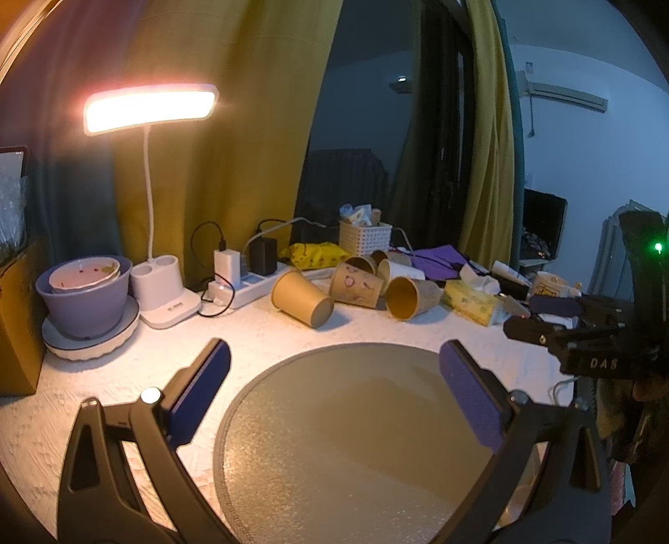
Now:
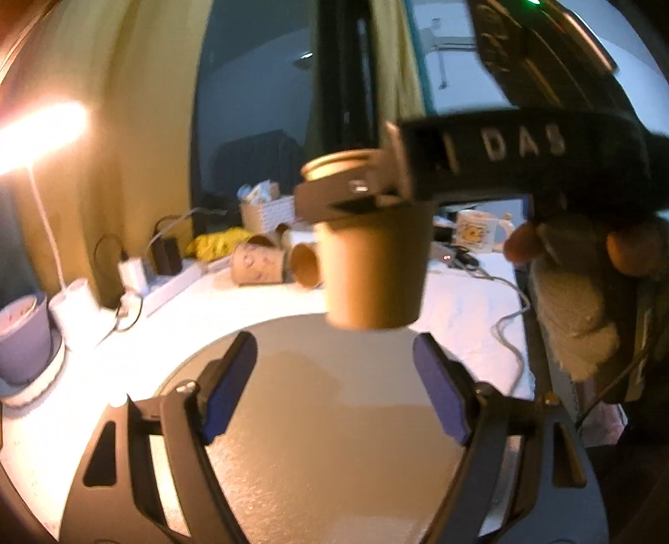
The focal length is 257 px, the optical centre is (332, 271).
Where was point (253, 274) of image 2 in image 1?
[350, 294]
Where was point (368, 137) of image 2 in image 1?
[457, 176]
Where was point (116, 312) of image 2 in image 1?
[200, 296]
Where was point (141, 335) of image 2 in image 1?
[229, 327]
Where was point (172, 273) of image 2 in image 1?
[265, 273]
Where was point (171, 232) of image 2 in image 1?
[272, 233]
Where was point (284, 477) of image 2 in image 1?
[370, 487]
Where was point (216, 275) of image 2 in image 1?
[309, 285]
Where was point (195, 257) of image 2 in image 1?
[290, 263]
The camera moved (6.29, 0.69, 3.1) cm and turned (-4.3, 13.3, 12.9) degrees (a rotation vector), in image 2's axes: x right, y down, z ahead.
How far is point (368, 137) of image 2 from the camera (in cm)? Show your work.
Match in image 1: (457, 176)
Lens distortion: too large to triangulate
Depth ~ 109.8 cm
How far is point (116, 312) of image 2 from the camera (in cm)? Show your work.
Match in image 1: (200, 296)
Lens distortion: too large to triangulate
Depth ~ 31.7 cm
